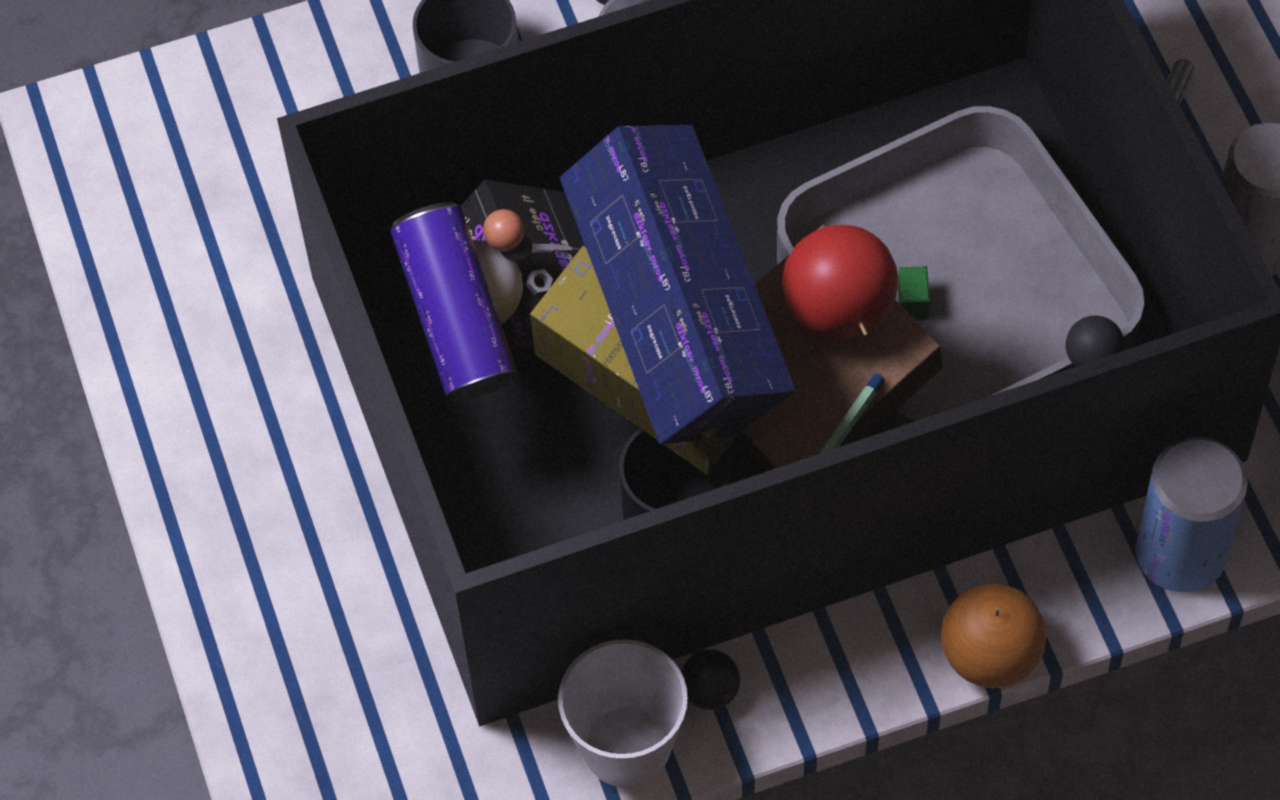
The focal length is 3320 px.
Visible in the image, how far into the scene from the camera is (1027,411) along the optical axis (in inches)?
88.66

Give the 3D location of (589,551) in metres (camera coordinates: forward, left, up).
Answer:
(2.195, 0.033, -0.100)

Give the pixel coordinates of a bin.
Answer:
[978, 250]

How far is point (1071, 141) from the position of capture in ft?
8.48

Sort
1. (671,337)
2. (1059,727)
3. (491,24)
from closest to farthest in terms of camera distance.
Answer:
1. (671,337)
2. (491,24)
3. (1059,727)

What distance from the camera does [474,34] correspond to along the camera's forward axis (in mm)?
2648

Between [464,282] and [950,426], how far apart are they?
1.191ft

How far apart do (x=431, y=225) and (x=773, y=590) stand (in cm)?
35.3

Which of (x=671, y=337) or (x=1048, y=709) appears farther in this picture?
(x=1048, y=709)

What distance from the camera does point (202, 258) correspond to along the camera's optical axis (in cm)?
256.6

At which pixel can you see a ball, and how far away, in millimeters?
[1093,340], 2400 millimeters

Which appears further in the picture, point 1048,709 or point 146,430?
point 1048,709

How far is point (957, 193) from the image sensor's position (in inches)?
101.11

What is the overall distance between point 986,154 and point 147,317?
0.66 metres

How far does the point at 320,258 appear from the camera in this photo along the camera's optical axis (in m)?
2.39

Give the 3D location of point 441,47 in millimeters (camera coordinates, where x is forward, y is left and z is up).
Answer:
(2648, 158, 281)

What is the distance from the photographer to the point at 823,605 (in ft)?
7.89

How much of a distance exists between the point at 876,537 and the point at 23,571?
3.547 ft

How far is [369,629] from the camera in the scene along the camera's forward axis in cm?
240.9
